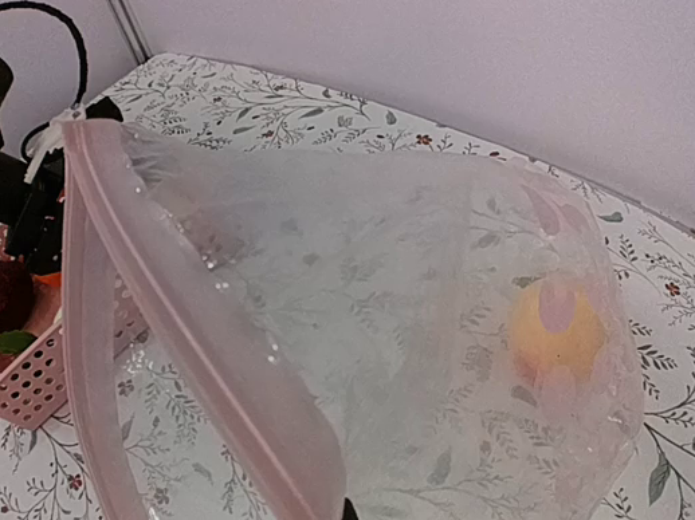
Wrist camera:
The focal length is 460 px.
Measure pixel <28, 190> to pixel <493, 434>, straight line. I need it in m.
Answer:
0.401
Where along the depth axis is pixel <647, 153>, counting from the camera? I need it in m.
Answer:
0.372
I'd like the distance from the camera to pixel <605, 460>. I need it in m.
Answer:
0.263
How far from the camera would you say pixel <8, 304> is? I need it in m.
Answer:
0.370
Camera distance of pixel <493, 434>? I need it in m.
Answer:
0.289
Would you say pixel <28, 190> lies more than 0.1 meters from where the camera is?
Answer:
Yep
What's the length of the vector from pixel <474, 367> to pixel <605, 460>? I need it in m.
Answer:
0.121
